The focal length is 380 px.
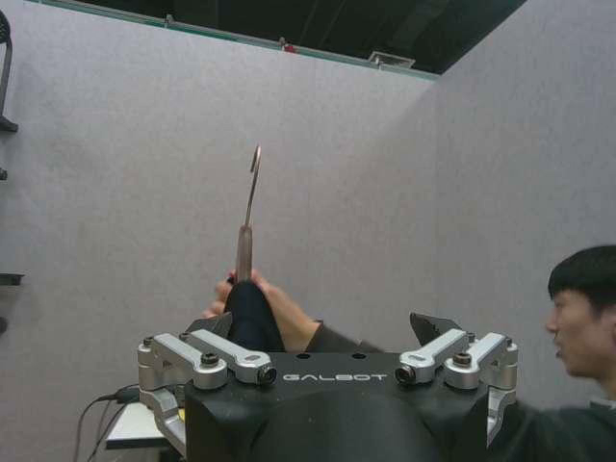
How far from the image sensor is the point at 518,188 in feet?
4.445

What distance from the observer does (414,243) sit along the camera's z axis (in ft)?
5.863

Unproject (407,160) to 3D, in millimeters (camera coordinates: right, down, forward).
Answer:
(505, -353, 1830)

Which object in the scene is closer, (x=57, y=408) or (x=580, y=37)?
(x=580, y=37)

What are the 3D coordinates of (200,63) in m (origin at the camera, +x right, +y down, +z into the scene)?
(-0.446, -0.736, 1.624)

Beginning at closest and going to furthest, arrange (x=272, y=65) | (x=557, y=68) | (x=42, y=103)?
(x=557, y=68) → (x=42, y=103) → (x=272, y=65)

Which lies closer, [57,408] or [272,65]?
[57,408]

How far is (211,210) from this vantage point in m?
1.563

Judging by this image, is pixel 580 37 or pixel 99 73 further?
pixel 99 73

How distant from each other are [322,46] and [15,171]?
4.179 meters

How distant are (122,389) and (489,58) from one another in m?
1.859

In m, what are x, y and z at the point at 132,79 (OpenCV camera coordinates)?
(-0.706, -0.633, 1.542)

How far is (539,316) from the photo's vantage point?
4.018 feet

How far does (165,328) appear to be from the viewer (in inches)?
57.62

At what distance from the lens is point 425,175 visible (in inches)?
72.66

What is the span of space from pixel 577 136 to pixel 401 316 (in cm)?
97.1

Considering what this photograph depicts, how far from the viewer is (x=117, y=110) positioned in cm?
151.5

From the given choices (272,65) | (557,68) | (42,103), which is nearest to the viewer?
(557,68)

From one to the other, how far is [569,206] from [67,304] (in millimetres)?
1749

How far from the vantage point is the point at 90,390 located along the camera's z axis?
137.3 centimetres

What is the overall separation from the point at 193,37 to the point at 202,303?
3.706ft

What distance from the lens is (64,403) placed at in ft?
4.421

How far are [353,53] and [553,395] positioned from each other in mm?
4602
